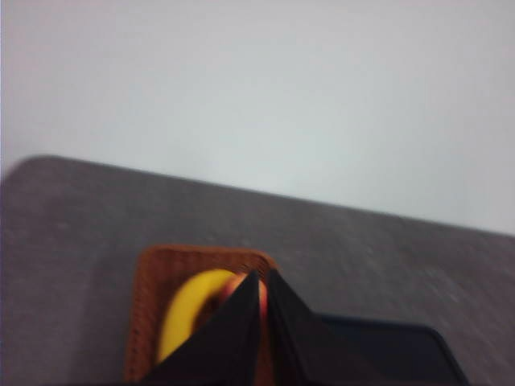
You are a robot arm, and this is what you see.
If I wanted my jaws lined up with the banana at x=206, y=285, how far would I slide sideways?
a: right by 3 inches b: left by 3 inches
b
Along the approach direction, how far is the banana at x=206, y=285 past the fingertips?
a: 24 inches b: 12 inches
b
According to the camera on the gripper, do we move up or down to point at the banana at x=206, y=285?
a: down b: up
a
